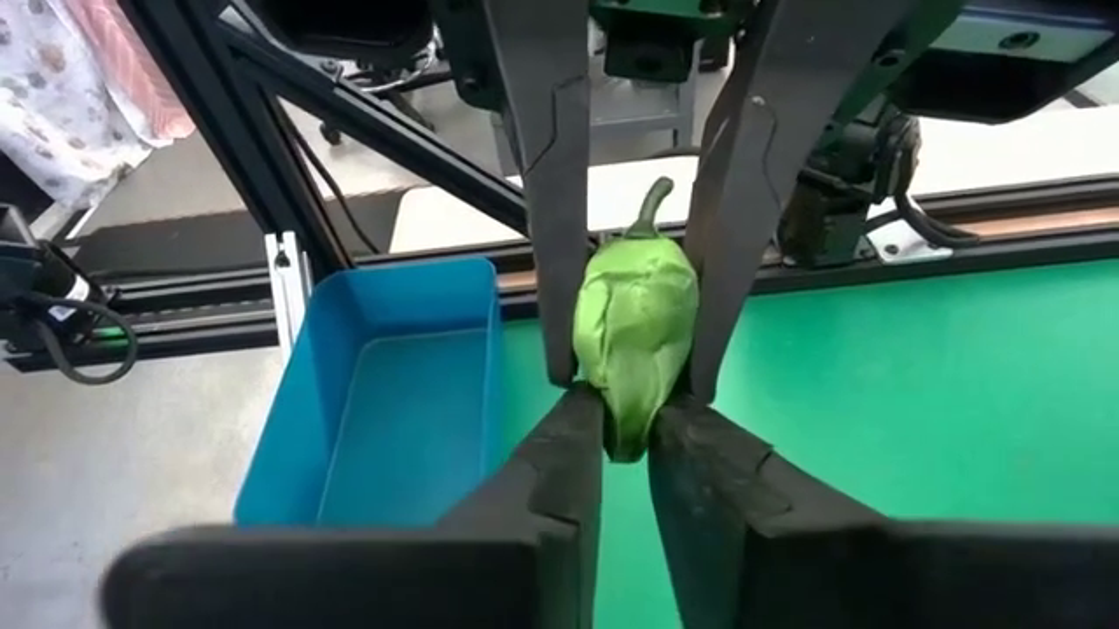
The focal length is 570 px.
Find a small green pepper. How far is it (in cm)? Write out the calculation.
Pixel: (633, 315)
Opposite edges: (576, 310), (694, 327)
Size in pixels = sqrt((694 - 576)^2 + (327 - 310)^2) = 119 px
Actual size ≈ 2.1 cm
Depth = focal length * actual size / size in pixels = 570 * 2.1 / 119 = 10.1 cm
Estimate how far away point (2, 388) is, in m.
1.49
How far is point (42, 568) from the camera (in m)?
1.14
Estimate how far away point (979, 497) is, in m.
0.31
